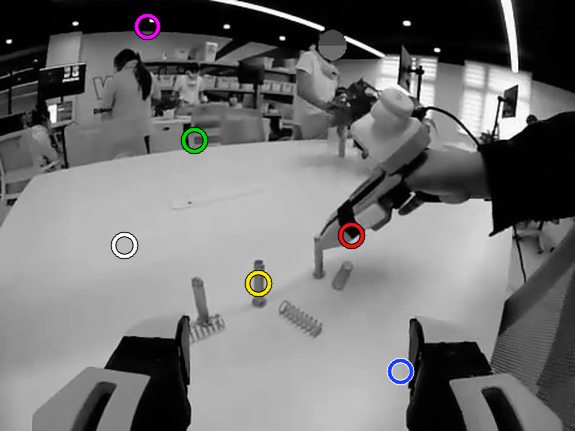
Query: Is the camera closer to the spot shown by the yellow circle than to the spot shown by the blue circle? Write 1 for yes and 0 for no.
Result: 0
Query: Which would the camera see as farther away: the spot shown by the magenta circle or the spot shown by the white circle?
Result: the spot shown by the magenta circle
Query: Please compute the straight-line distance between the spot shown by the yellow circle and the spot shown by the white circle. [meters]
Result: 0.256 m
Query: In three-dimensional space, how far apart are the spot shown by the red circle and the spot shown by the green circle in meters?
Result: 2.870 m
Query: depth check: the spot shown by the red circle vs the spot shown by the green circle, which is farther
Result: the spot shown by the green circle
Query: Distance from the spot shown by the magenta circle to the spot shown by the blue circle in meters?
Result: 5.924 m
